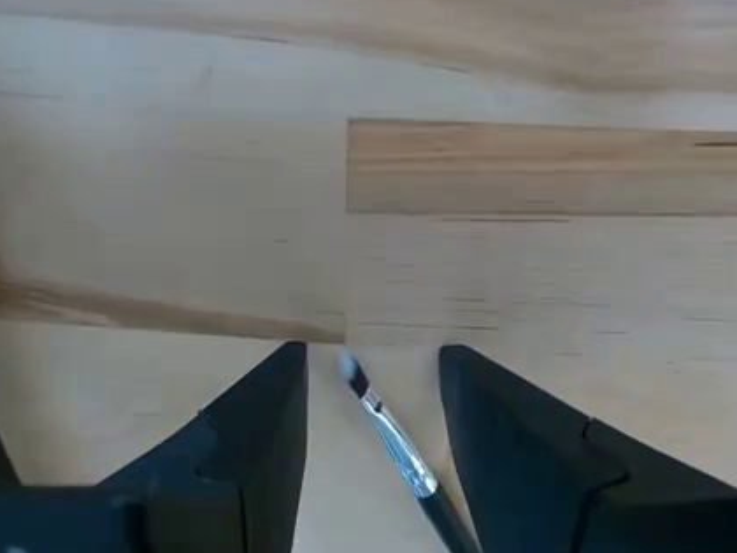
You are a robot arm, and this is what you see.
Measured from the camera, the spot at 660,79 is 0.080 metres away.
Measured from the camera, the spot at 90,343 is 0.117 metres away.
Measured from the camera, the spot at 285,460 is 0.077 metres away.
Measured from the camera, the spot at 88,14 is 0.080 metres away.
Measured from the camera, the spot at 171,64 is 0.083 metres away.
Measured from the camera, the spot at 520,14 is 0.077 metres away.
